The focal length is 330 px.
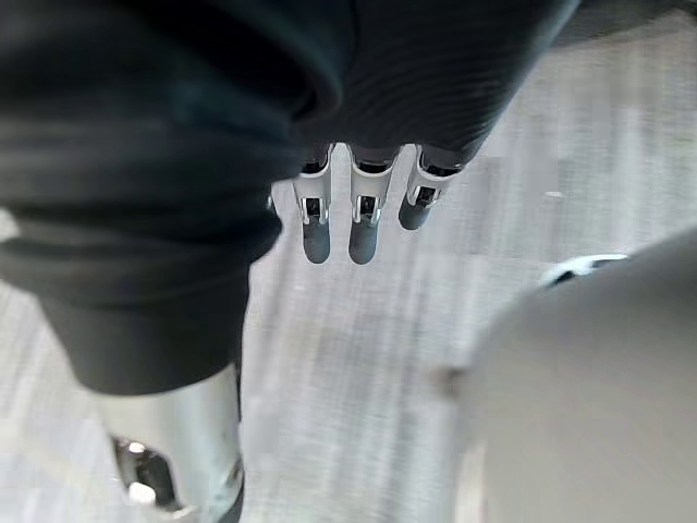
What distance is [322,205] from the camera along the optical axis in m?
0.163

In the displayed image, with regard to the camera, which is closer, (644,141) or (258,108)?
(258,108)

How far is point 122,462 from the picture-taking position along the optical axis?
0.051 metres

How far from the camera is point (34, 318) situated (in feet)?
3.346

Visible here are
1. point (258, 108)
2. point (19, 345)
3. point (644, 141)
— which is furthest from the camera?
point (19, 345)

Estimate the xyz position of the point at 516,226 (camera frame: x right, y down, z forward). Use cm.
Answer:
(29.1, -7.9, 54.1)

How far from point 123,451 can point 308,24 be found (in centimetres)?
6.6

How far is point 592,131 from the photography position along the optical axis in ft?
1.733

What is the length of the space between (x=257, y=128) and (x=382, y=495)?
0.611 metres

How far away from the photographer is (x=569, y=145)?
538mm

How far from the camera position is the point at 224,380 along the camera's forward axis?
0.192ft

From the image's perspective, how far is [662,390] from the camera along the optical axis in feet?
0.486

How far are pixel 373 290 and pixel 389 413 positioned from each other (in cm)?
21.3

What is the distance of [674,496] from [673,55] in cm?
70.0

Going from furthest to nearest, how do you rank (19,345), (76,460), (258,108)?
(19,345), (76,460), (258,108)

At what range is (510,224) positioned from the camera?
546mm

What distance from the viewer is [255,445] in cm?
63.3

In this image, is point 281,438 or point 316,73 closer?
point 316,73

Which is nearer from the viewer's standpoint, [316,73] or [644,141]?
[316,73]

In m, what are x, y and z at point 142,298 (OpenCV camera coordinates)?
(-0.028, 0.003, 0.046)

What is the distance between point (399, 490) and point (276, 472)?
0.227 m

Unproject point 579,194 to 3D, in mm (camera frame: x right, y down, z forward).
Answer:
(376, -125, 516)

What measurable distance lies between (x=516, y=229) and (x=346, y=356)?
0.362 m
